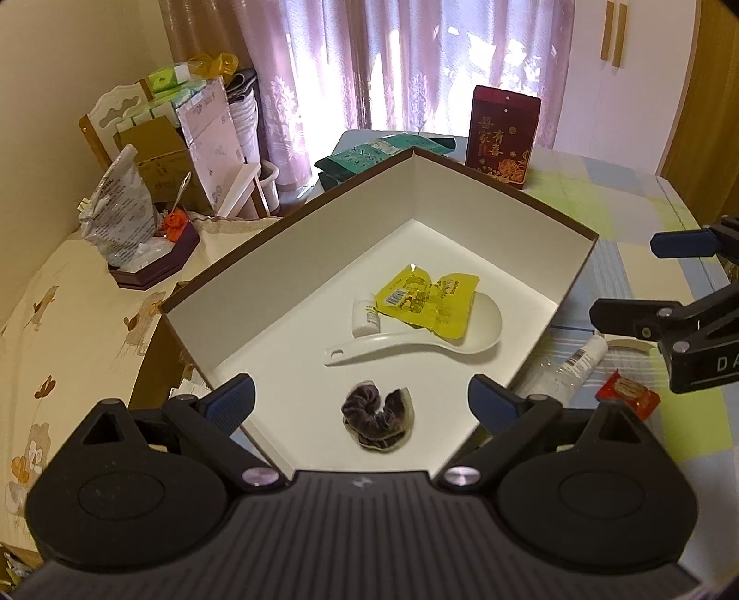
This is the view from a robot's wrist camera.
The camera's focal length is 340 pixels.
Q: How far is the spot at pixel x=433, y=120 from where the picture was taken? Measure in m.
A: The spot at pixel x=433, y=120 sits about 1.424 meters away.
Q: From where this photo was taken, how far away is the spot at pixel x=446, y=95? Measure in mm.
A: Close to 1341 millimeters.
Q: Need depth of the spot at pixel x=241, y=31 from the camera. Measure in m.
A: Maybe 1.103 meters.
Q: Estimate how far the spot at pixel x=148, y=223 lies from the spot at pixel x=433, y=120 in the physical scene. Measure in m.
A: I get 1.260 meters.
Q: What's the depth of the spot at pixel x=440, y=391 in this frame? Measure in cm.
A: 31.6 centimeters or so.
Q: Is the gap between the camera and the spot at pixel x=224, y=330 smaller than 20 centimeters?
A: No.
